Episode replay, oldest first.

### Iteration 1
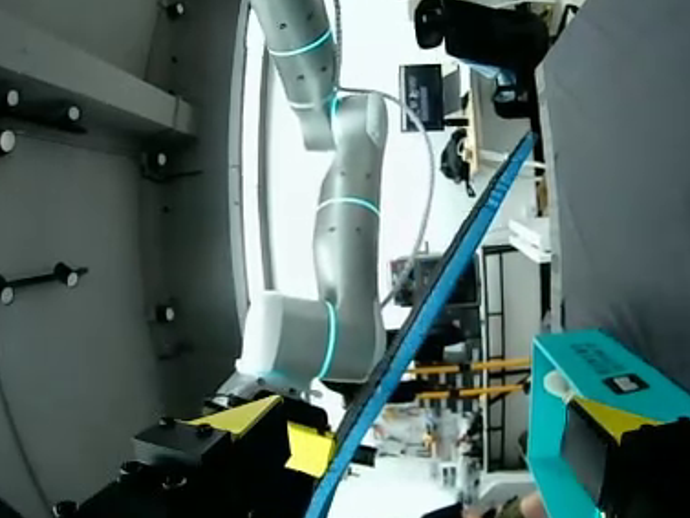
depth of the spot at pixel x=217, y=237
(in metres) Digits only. 3.2
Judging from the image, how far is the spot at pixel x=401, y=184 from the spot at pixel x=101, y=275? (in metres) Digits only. 2.5
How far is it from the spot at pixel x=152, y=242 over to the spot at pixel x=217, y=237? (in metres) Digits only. 0.6
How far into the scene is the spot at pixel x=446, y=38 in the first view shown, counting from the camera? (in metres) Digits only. 1.8
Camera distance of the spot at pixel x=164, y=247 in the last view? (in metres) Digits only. 3.2

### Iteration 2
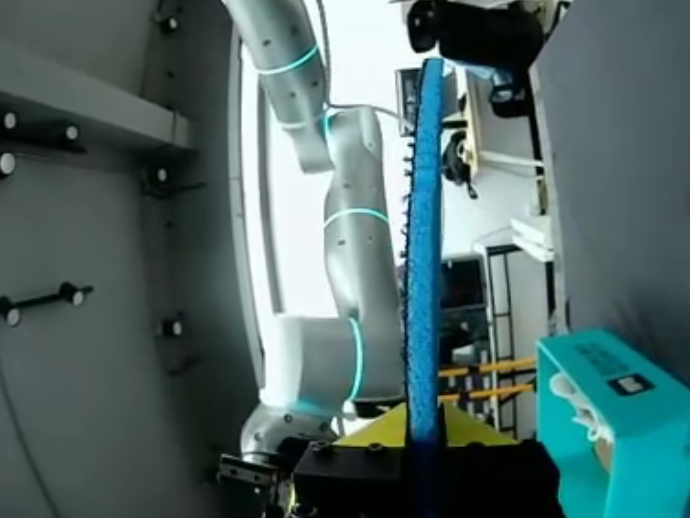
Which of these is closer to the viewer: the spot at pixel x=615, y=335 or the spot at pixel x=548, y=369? spot at pixel x=615, y=335
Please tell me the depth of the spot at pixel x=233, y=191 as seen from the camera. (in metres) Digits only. 3.1
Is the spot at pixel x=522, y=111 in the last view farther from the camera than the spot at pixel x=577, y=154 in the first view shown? yes
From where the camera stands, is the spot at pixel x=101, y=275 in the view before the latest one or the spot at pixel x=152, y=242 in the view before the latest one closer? spot at pixel x=101, y=275 in the view before the latest one

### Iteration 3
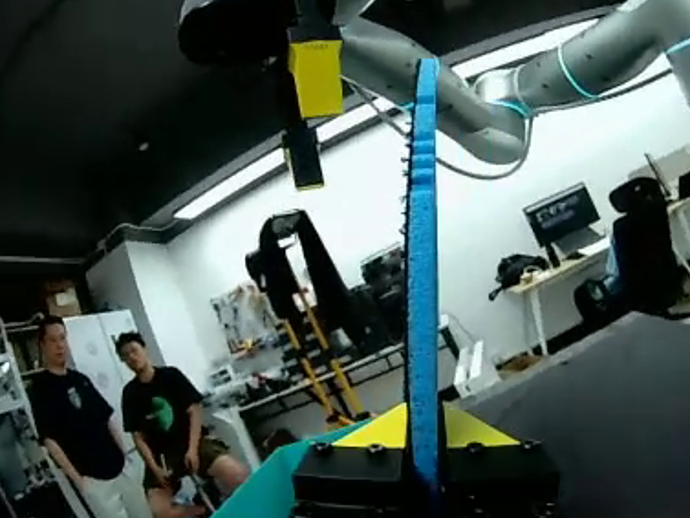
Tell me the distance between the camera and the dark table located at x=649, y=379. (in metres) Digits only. 0.5
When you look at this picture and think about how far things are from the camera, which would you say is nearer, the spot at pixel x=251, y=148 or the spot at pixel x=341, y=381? spot at pixel x=341, y=381
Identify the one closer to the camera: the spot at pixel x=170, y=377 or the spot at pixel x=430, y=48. spot at pixel x=170, y=377

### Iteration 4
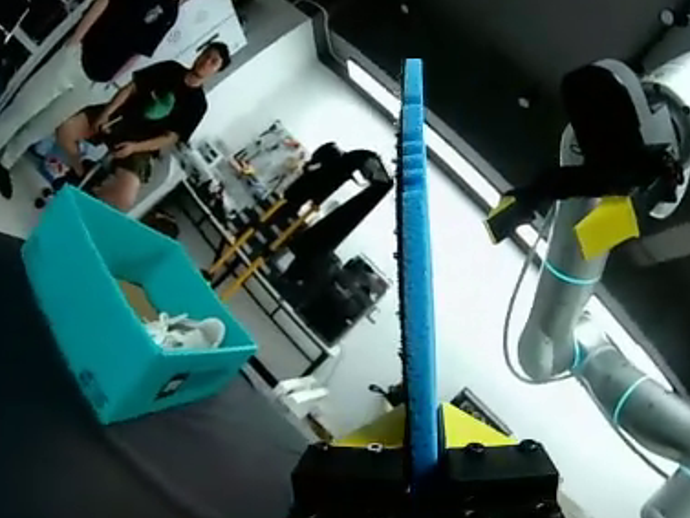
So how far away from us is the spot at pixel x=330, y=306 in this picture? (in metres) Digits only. 2.8
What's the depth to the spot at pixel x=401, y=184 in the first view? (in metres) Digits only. 3.1

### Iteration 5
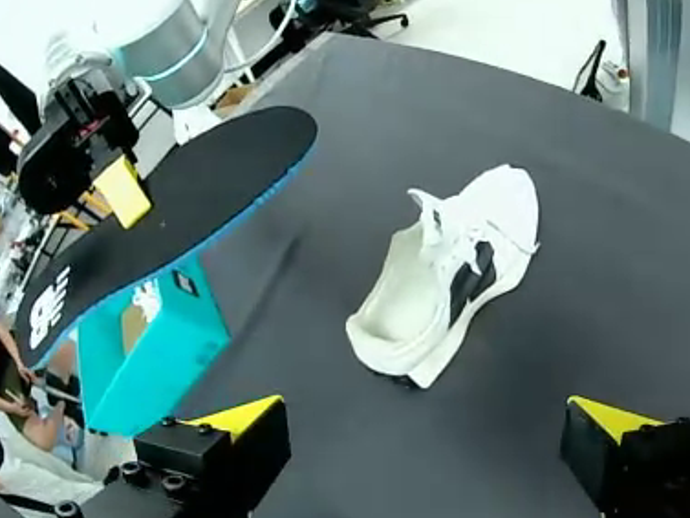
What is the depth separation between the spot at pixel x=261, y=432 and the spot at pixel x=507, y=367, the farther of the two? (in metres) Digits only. 0.3
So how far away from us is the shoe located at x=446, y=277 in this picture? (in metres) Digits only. 0.4
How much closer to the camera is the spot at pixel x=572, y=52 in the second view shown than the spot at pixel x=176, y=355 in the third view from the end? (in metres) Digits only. 2.7
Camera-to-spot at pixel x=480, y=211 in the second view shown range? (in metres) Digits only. 3.0
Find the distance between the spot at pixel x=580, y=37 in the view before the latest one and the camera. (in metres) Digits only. 1.9
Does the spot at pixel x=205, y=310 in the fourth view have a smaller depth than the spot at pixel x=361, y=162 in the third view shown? yes
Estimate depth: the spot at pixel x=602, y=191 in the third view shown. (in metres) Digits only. 2.8
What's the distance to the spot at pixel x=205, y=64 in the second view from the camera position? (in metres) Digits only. 3.1
